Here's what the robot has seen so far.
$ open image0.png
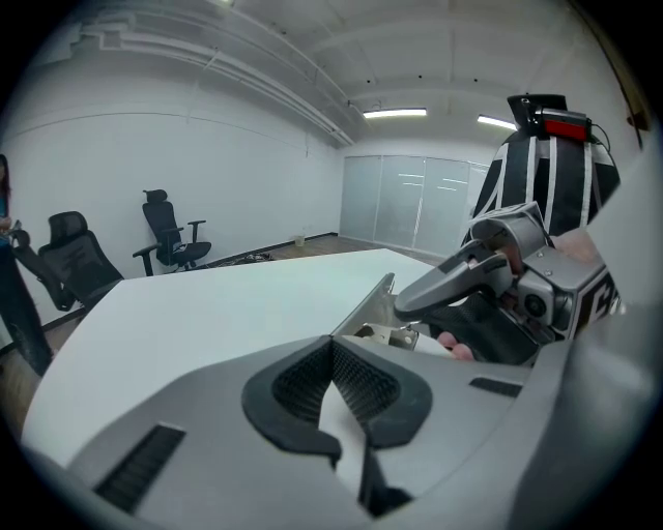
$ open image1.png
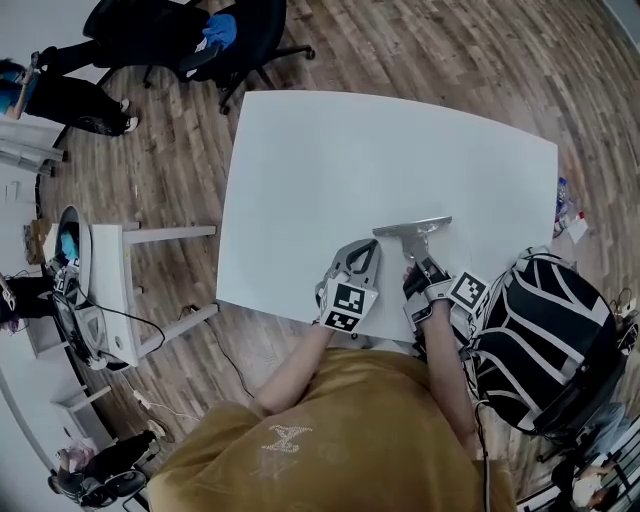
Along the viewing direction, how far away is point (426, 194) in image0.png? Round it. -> 10 feet from the camera.
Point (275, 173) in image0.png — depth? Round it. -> I'd say 8 feet.
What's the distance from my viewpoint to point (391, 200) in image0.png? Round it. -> Depth: 12 feet.
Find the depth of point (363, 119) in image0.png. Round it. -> Its depth is about 10 feet.
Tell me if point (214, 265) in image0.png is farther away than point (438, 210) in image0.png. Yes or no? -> no
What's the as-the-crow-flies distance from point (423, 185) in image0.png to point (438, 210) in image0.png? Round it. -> I get 2 feet.
